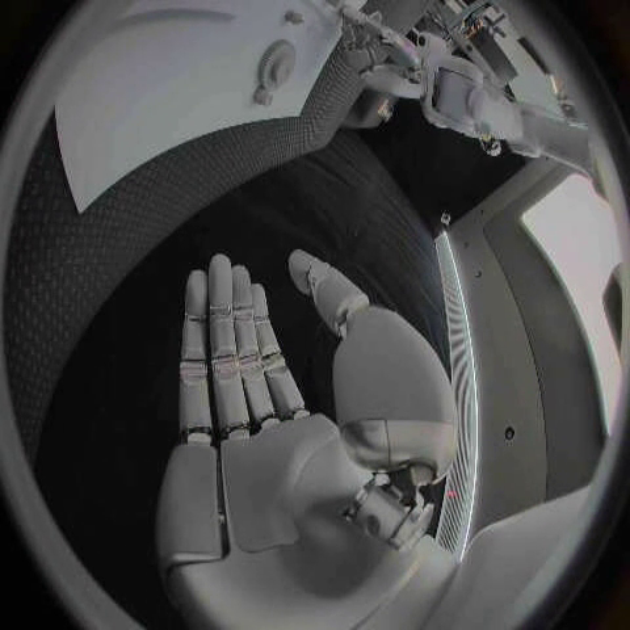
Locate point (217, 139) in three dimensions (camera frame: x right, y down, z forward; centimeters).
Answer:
(-12.0, -18.1, 16.8)

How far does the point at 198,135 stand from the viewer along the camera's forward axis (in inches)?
5.42

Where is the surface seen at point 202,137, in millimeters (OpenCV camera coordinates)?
(-125, -166, 144)

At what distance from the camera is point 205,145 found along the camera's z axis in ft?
0.52

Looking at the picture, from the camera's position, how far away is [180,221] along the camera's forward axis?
8.27 inches

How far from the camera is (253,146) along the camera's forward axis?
25.1 centimetres

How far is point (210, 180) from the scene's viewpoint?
0.22 m

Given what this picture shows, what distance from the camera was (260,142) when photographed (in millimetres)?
259

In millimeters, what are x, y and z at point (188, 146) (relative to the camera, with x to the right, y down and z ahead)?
(-136, -151, 136)

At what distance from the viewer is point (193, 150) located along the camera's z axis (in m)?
0.15

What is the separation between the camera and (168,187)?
0.15 meters

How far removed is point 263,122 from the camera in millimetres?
220
